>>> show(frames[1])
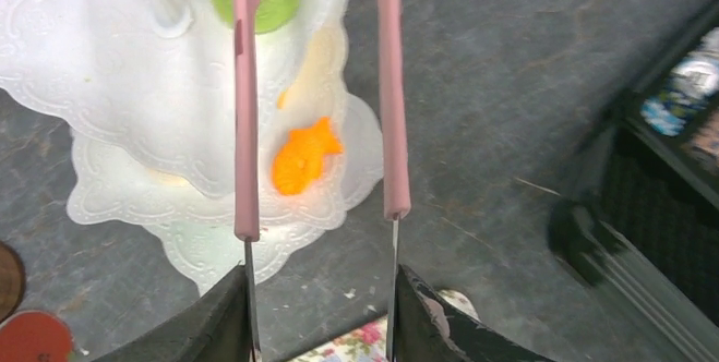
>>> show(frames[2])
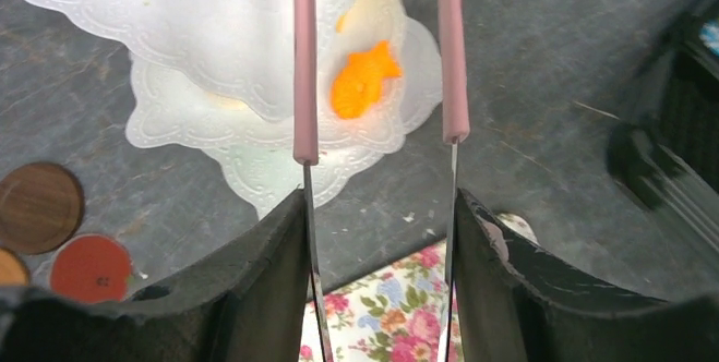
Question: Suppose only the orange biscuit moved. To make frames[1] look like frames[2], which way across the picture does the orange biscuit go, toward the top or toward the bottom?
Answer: toward the top

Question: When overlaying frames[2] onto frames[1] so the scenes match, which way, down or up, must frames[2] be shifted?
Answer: down

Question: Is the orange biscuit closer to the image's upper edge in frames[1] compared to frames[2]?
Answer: no

